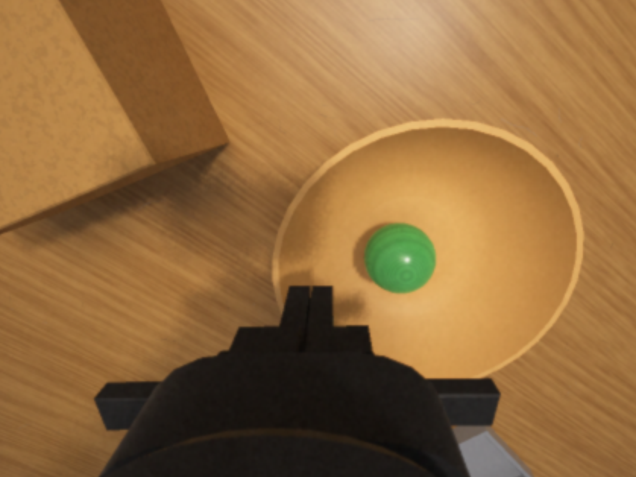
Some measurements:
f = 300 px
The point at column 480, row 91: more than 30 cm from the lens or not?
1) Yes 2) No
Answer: 2
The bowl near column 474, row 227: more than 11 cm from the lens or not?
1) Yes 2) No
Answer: 1
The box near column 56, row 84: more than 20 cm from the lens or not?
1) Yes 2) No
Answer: 2
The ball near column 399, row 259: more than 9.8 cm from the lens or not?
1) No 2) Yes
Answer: 2
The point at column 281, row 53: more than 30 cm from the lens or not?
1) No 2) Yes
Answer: 1
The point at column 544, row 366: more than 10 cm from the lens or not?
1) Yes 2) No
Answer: 1
